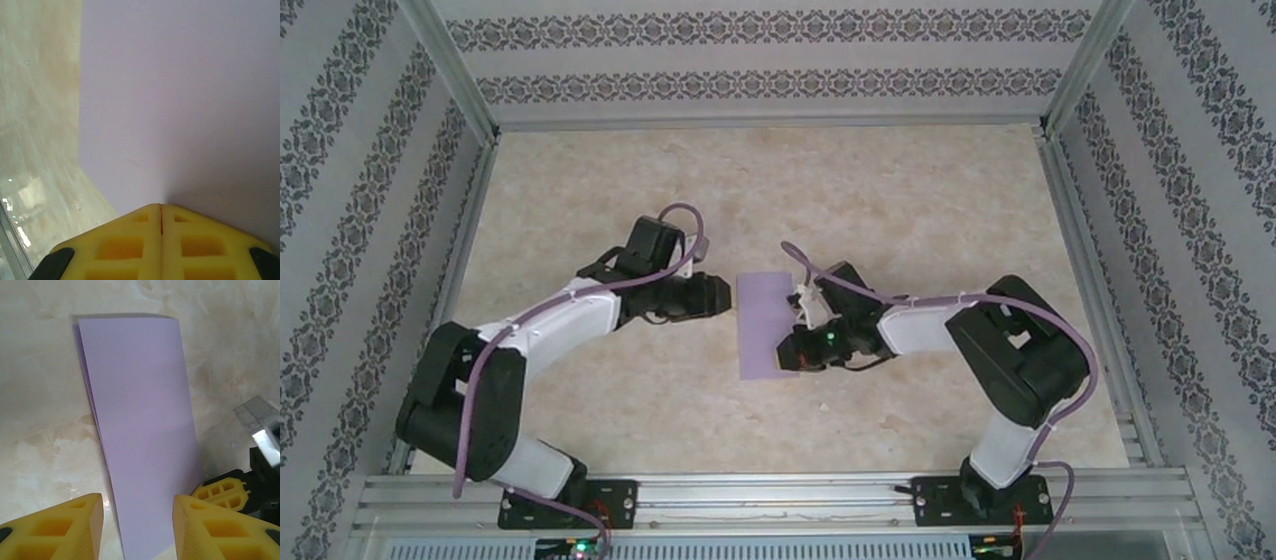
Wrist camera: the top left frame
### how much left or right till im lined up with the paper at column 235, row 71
Right by 1.9 centimeters

